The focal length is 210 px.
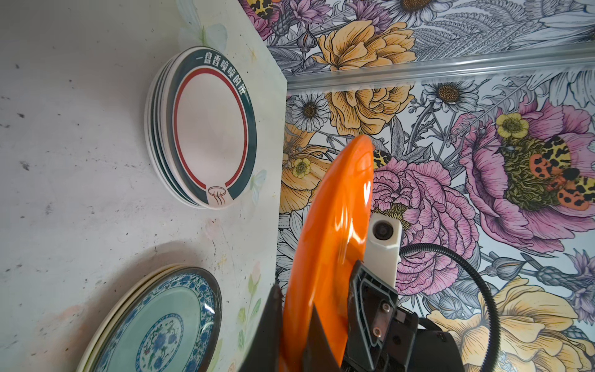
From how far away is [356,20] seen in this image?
41.4 centimetres

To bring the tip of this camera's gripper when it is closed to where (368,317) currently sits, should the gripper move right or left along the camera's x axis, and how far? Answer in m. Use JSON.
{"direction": "right", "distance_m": 0.065}

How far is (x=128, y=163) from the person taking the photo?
0.201 meters

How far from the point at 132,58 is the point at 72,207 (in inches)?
5.35

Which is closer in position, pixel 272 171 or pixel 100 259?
pixel 100 259

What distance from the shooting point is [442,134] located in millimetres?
537

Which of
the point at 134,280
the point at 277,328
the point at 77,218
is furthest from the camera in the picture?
the point at 134,280

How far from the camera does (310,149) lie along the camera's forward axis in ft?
2.119

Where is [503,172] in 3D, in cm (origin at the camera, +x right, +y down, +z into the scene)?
(50.6, -1.5, 49.4)

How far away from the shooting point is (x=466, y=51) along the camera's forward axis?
1.591 feet

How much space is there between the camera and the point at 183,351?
0.252 metres

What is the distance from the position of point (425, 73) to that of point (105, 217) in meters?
0.674

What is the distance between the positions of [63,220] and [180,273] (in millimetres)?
114

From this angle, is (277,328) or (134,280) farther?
(134,280)

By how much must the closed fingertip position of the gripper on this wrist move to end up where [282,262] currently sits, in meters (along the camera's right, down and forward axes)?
(-0.022, 0.195, 0.564)

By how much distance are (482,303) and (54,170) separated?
0.772 m

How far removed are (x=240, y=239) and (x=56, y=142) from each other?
11.41 inches

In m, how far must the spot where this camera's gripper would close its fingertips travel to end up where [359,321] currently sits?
0.088

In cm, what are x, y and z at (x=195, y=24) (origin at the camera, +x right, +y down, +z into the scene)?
(-12.4, -19.1, 27.5)

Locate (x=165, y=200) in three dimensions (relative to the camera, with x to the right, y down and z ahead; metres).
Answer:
(-0.144, 0.023, 0.242)

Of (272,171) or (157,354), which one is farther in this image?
(272,171)

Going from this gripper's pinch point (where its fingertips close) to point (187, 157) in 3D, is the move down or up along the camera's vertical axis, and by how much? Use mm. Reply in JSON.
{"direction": "up", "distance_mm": 73}

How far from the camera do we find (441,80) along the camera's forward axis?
1.778 ft

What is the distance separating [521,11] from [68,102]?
0.664m

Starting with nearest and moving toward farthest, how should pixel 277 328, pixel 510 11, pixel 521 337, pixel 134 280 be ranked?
pixel 277 328
pixel 134 280
pixel 510 11
pixel 521 337

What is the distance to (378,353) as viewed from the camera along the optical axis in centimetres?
16.1

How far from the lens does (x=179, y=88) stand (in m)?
0.212
